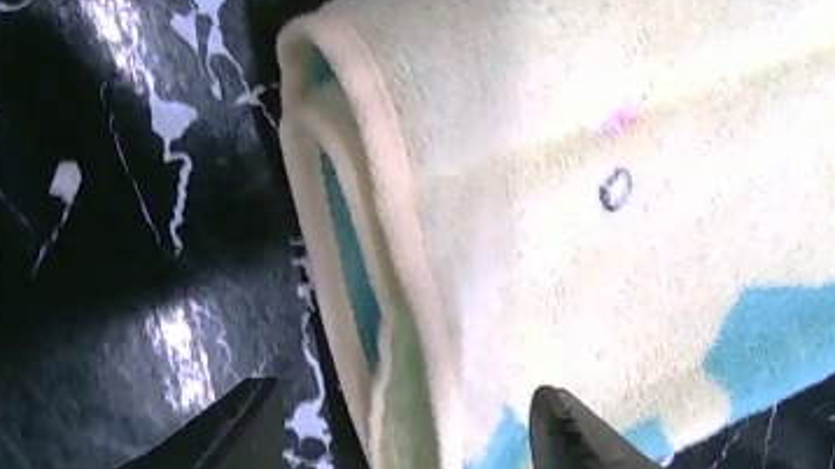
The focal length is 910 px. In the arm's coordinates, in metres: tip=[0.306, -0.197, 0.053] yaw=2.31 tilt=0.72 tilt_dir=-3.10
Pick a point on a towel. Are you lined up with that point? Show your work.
Towel: pixel (658, 164)
Going straight down, the gripper lands at: (299, 327)
Error right in the picture ≈ 0.072 m
Error up in the picture ≈ 0.032 m
Picture right, in the arm's axes = (cos(yaw), sin(yaw)) = (cos(2.31), sin(2.31)) = (-0.674, 0.739)
Picture up, in the arm's axes = (-sin(yaw), cos(yaw)) = (-0.739, -0.674)
Move = error right * picture right + error up * picture up = 0.072 * (-0.674, 0.739) + 0.032 * (-0.739, -0.674) = (-0.072, 0.032) m
New position = tip + move = (0.306, -0.197) + (-0.072, 0.032) = (0.234, -0.165) m
Length of the move = sqrt((-0.072)^2 + 0.032^2) = 0.079 m
Lined up (within 0.02 m)? 0.079 >= 0.02, so no
